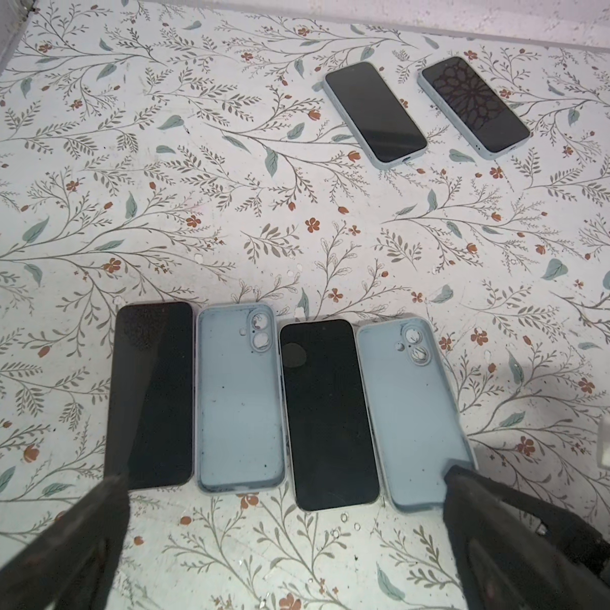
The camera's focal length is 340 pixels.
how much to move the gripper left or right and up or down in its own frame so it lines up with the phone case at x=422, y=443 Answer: Right: 121 millimetres, then down: 148 millimetres.
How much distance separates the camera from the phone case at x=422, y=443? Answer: Approximately 296 millimetres.
